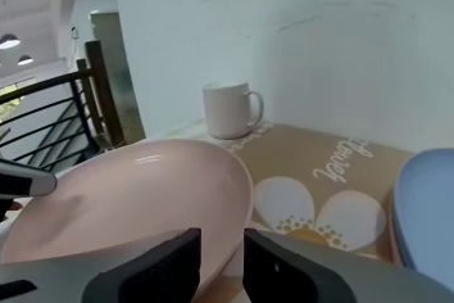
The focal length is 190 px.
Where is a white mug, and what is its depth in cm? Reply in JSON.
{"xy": [227, 105], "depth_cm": 31.2}
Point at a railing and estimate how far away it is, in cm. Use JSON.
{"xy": [87, 96], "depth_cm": 266.2}
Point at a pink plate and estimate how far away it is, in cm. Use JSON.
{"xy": [173, 185], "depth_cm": 22.4}
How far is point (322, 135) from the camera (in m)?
0.301
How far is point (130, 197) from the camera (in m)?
0.210
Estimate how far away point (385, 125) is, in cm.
23.5
